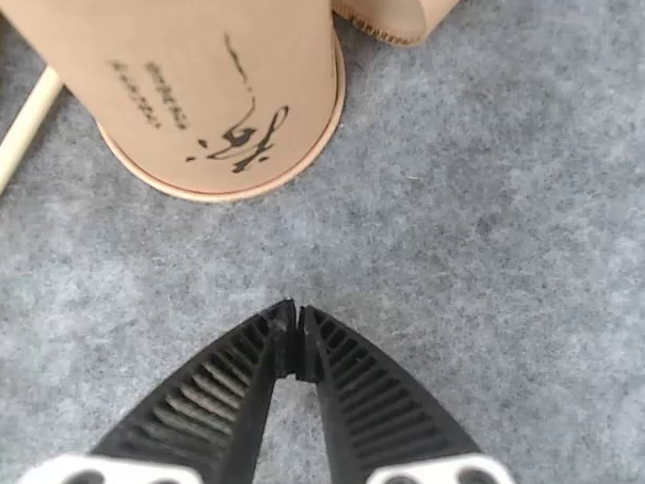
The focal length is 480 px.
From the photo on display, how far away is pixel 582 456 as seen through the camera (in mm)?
134

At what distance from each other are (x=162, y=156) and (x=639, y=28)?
0.482 ft

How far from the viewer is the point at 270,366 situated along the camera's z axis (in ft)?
0.360

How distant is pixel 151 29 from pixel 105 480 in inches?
2.60

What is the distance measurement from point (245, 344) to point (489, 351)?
71 millimetres

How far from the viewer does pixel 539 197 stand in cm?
14.1

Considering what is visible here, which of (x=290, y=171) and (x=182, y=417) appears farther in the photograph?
(x=290, y=171)

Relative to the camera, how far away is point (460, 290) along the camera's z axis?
0.455 ft

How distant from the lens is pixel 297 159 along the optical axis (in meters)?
0.137

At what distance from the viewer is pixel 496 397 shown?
0.446 feet

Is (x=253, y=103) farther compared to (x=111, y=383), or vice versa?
(x=111, y=383)

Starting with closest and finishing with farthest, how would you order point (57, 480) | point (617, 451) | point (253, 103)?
1. point (57, 480)
2. point (253, 103)
3. point (617, 451)

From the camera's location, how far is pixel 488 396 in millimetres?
136

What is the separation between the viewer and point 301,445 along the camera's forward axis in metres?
0.133

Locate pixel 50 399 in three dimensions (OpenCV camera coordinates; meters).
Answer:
(-0.075, 0.043, 0.135)

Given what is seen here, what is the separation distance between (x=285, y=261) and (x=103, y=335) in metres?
0.054

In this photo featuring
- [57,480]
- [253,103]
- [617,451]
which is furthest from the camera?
[617,451]

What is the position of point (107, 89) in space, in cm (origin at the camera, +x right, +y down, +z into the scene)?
(-3.8, -2.7, 8.6)

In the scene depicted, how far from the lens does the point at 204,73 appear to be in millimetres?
83

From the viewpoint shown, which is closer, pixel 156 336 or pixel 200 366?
pixel 200 366

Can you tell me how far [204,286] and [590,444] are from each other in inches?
4.65

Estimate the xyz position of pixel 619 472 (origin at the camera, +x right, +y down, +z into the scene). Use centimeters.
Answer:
(8.4, 6.5, 13.4)

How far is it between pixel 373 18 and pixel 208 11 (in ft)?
0.259
